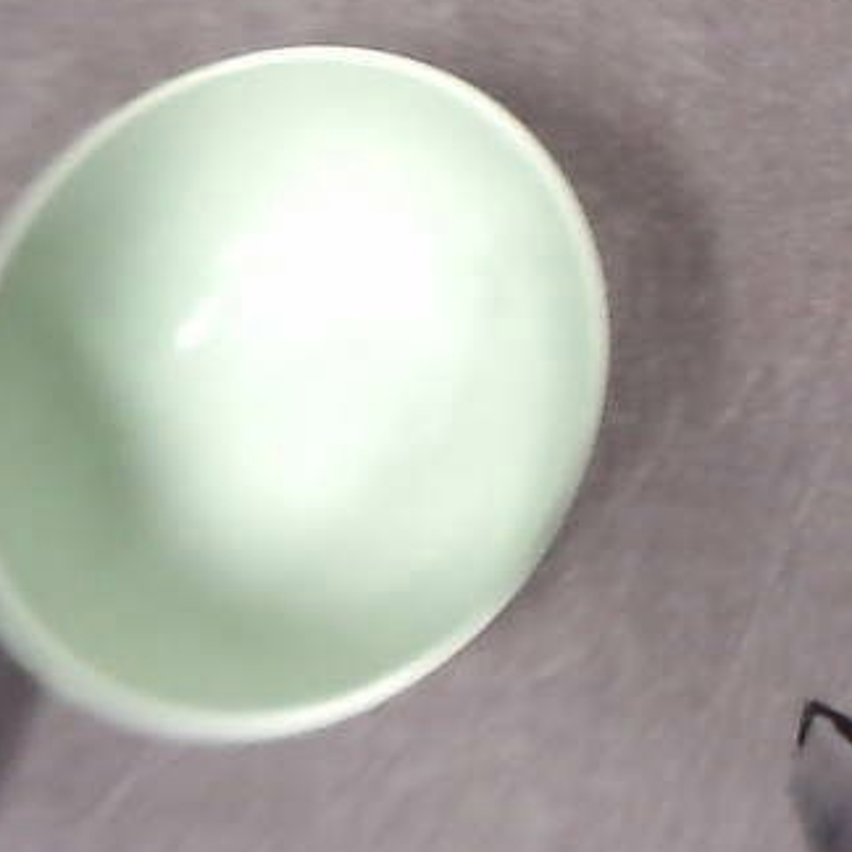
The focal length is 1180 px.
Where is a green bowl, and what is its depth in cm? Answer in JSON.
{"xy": [272, 382], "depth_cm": 28.7}
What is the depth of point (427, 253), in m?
0.27
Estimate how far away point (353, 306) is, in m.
0.28
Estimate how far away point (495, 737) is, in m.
0.26
